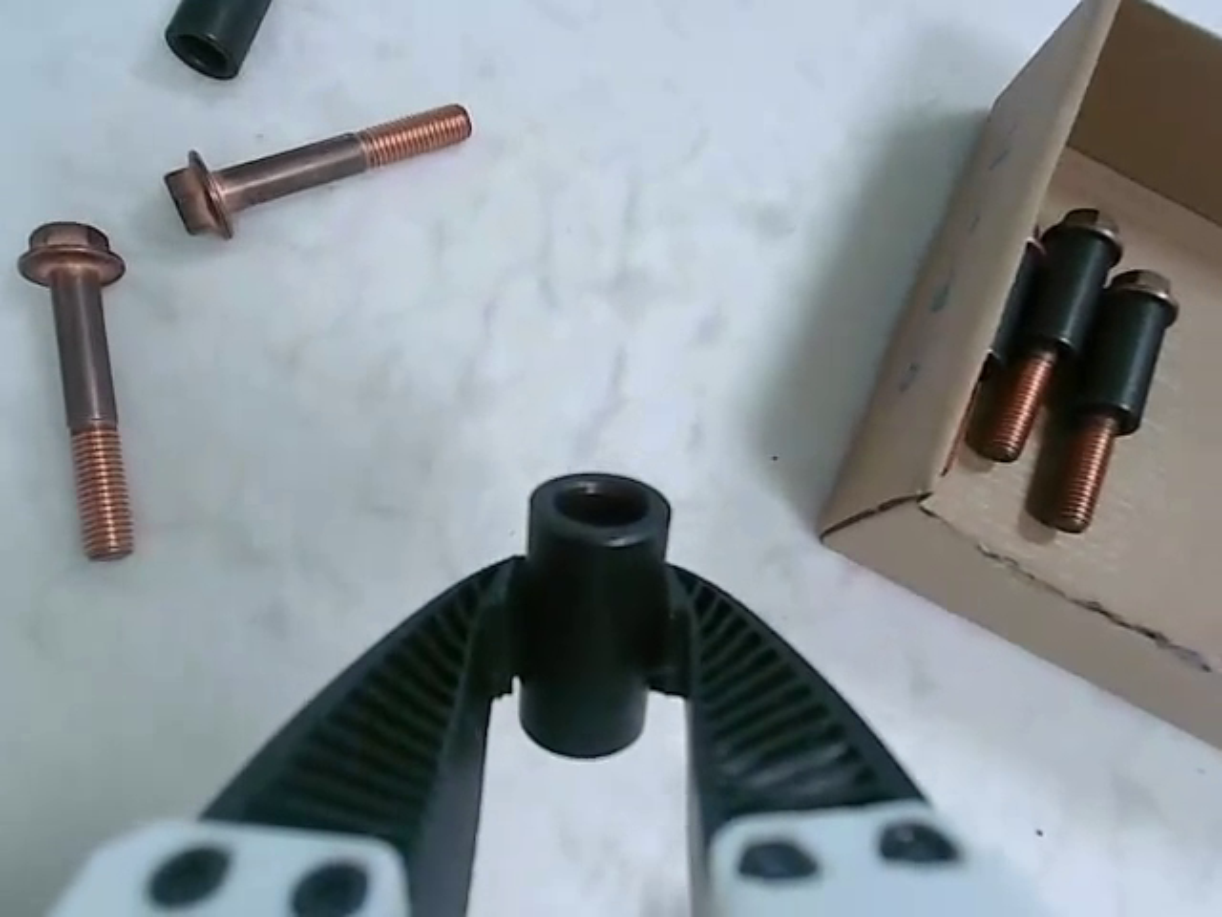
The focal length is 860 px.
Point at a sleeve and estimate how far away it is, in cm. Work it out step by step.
Location: (598, 660)
Endpoints: (584, 474), (603, 756)
Size in the image = √((603 - 584)² + (756 - 474)²) = 283 px
True size ≈ 4.2 cm
Distance = focal length · true size / size in the image = 860 · 4.2 / 283 = 12.8 cm
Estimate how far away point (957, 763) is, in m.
0.203
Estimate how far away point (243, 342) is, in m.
0.205
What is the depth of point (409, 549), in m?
0.197
